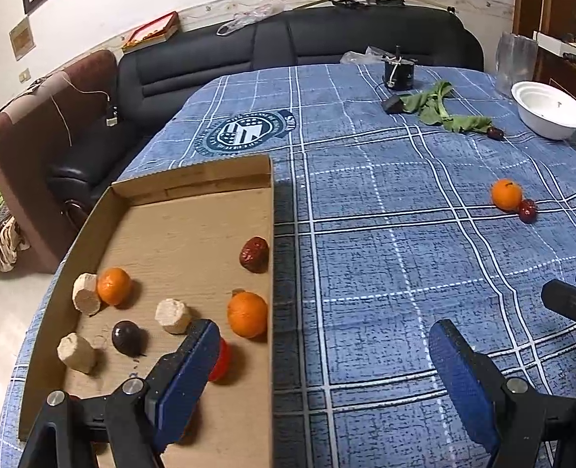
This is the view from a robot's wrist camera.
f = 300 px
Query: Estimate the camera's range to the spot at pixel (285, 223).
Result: Its depth is about 285 mm.
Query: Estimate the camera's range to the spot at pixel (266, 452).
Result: Its depth is about 147 mm.
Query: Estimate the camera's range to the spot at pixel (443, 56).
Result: Its depth is about 1056 mm.
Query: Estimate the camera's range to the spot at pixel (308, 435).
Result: Its depth is about 153 mm.
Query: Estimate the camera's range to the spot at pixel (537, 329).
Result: Its depth is about 164 mm.
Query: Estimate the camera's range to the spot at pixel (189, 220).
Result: Its depth is about 303 mm.
